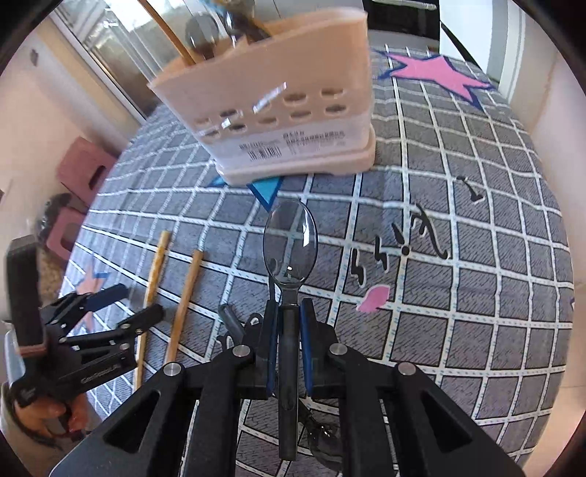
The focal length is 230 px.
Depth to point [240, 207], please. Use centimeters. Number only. 20.3
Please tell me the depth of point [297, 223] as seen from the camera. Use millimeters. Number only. 132
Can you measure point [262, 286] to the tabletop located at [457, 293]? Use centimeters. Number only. 14.6
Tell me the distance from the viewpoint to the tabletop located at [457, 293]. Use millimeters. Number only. 124
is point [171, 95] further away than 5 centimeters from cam Yes
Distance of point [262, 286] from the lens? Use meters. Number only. 0.168
